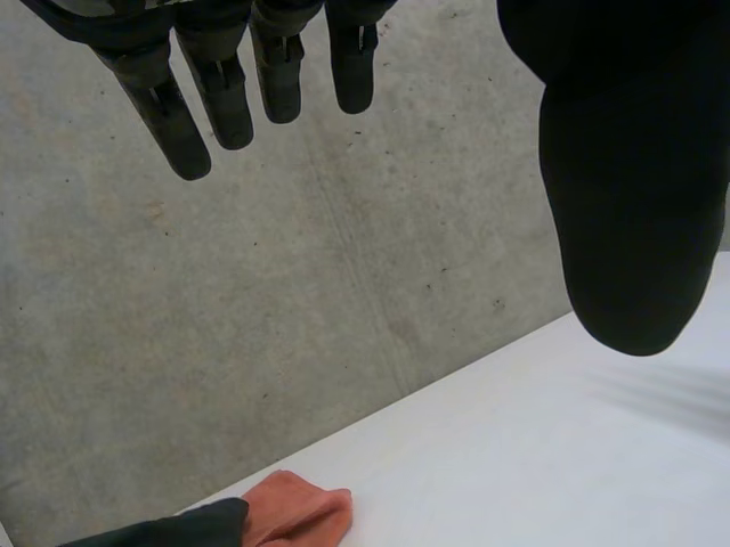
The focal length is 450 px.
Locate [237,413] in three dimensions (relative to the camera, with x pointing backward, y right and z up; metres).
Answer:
(-0.663, -0.190, -0.202)

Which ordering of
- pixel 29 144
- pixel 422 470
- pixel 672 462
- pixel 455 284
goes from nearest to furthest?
pixel 672 462 < pixel 422 470 < pixel 29 144 < pixel 455 284

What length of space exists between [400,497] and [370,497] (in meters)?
0.039

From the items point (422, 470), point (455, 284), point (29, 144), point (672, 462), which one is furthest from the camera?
point (455, 284)

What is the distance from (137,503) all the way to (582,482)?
579 mm

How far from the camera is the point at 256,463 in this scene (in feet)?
2.200

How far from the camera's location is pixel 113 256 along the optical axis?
2.011 feet

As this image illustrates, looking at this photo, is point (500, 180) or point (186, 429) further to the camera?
point (500, 180)

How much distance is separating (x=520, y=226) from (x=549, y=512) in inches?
20.82

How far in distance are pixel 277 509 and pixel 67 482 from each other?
30.4cm

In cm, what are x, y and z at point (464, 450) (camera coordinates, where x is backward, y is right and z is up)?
(-50.8, 11.2, -19.8)

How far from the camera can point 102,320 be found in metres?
0.610

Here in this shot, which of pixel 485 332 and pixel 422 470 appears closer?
pixel 422 470

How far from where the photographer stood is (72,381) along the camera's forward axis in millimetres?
600

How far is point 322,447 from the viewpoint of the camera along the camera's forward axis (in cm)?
66.7

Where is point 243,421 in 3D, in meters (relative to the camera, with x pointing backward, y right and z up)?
(-0.665, -0.182, -0.214)

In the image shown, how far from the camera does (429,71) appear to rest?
2.436 ft

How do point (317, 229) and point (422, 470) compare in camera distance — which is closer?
point (422, 470)

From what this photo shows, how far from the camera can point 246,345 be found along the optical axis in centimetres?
66.5

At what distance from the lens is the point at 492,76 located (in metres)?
0.776

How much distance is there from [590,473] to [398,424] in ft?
0.966

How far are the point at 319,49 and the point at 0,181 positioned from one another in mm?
477

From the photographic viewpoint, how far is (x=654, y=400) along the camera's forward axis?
1.528 feet
